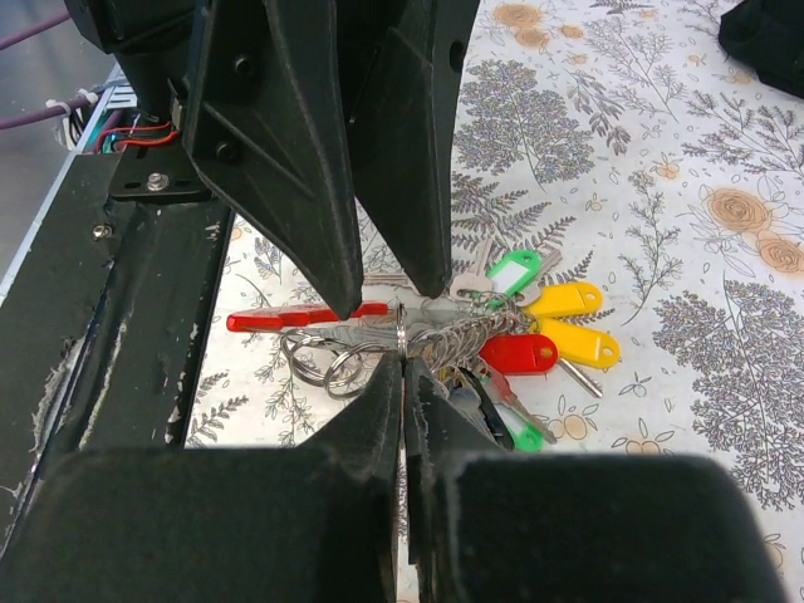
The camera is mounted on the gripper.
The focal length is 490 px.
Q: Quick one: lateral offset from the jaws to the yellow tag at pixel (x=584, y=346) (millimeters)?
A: I'd say 96 mm right.
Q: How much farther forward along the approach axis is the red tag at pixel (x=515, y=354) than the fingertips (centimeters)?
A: The red tag at pixel (x=515, y=354) is 6.5 cm ahead.
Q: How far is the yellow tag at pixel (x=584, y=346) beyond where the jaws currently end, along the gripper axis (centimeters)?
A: Something like 7.2 cm.
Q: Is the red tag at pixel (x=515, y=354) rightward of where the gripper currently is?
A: Yes
